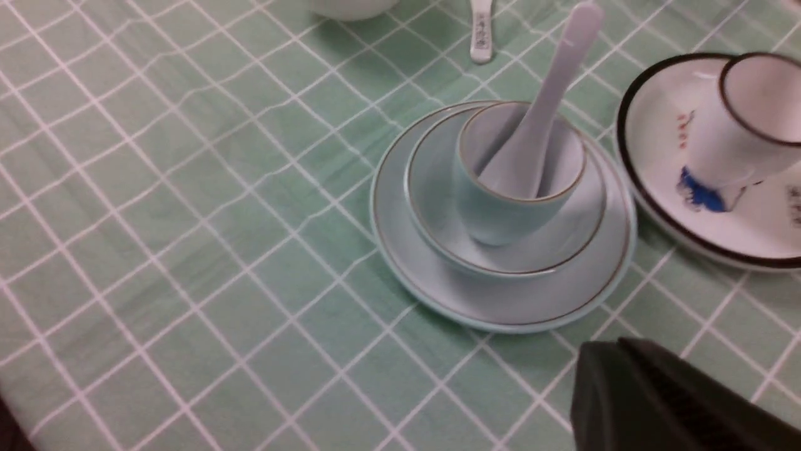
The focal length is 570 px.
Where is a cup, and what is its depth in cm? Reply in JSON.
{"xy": [743, 143], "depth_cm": 35.9}
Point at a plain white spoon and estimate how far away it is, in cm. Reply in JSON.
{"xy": [510, 176], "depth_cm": 36.0}
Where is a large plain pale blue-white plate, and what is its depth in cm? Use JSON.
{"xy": [504, 305], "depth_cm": 36.1}
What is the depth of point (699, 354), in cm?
37.1
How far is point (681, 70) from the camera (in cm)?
45.9
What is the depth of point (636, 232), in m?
0.386
